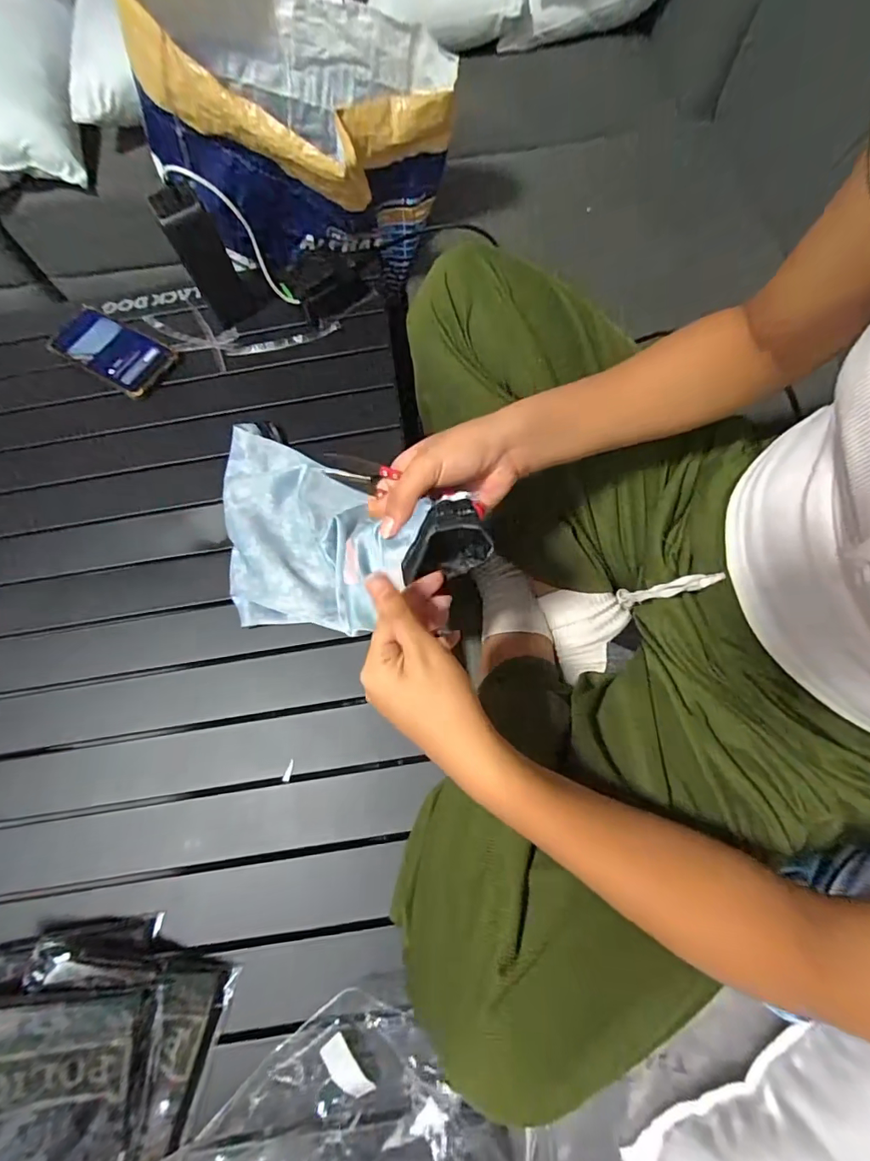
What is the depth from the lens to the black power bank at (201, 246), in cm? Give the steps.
Edge pixels: (163, 184), (245, 320)
Physical size parallel to the image plane ≈ 18.3 cm
Size in pixels = √((245 - 163)² + (320 - 184)²) = 159 px
Focal length ≈ 470 px
Distance = focal length · physical size / size in pixels = 470 · 18.3 / 159 = 54.1 cm
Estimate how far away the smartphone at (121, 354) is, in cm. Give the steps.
Edge pixels: (67, 323), (162, 379)
Physical size parallel to the image plane ≈ 13.6 cm
Size in pixels = √((162 - 67)² + (379 - 323)²) = 110 px
Distance = focal length · physical size / size in pixels = 470 · 13.6 / 110 = 58.1 cm
